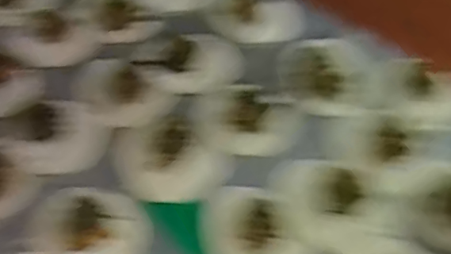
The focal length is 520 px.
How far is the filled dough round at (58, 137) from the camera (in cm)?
51.0
